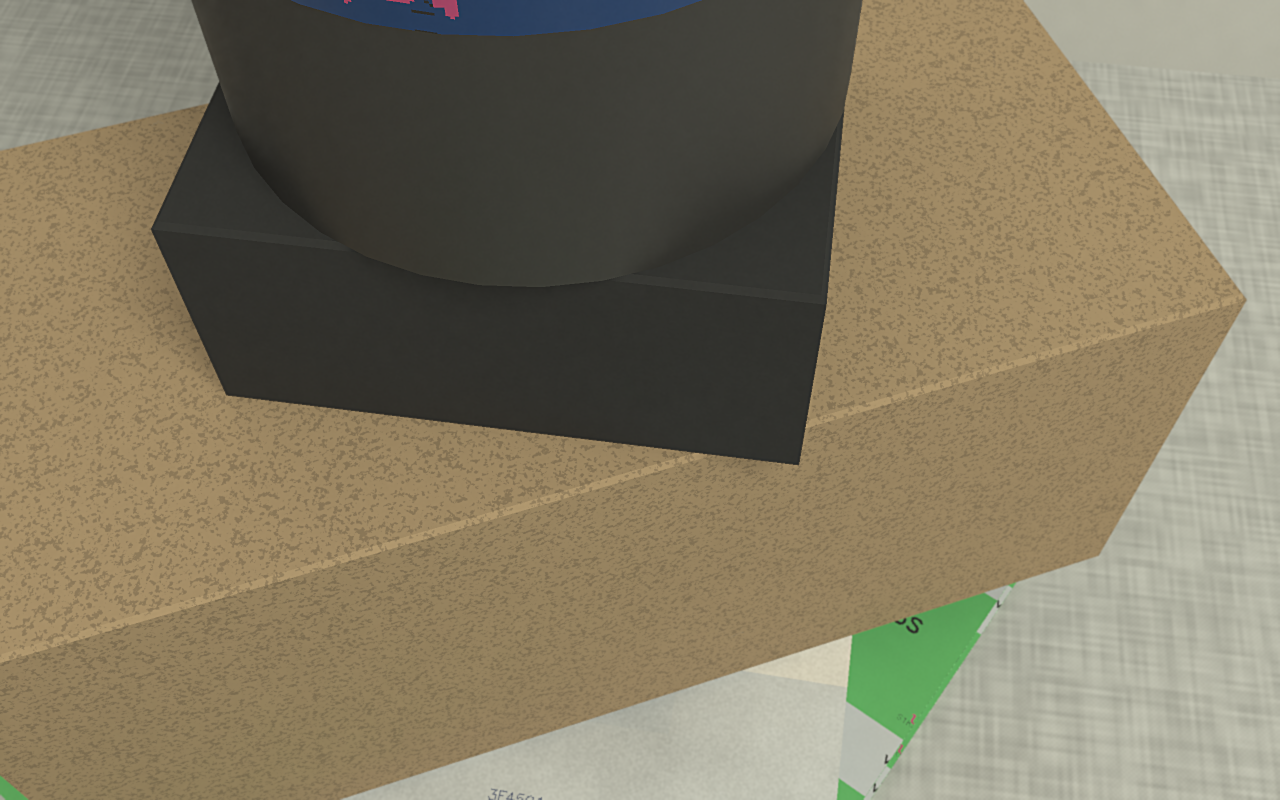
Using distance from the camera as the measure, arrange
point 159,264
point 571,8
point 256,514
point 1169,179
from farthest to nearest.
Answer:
point 1169,179 → point 159,264 → point 256,514 → point 571,8

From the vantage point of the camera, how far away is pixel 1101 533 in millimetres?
282

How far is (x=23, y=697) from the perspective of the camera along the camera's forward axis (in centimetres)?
19.5

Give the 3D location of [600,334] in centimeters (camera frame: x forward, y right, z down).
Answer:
(18.1, -0.5, -0.9)

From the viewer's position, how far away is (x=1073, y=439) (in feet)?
0.790

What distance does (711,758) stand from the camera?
0.269 meters

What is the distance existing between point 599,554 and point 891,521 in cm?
5.8

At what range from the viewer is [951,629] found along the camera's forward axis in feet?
0.978

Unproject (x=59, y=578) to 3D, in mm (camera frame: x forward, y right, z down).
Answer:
(192, -82, 25)

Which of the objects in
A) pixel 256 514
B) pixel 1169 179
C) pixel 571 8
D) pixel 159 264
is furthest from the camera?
pixel 1169 179

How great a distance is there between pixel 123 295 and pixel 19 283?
0.70 inches

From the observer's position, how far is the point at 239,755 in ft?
0.766

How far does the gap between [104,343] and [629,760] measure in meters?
0.126

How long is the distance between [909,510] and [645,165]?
0.357 ft

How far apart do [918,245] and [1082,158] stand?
0.036 meters

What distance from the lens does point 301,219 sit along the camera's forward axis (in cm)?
17.7

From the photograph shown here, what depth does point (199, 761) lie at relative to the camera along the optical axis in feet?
0.756

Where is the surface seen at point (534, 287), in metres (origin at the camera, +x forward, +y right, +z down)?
(0.175, -0.014, -0.014)

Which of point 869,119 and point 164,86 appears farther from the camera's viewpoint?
point 164,86

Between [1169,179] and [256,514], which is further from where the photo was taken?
[1169,179]

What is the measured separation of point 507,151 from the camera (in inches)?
5.93

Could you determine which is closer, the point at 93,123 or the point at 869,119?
the point at 869,119

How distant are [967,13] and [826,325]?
0.080 meters
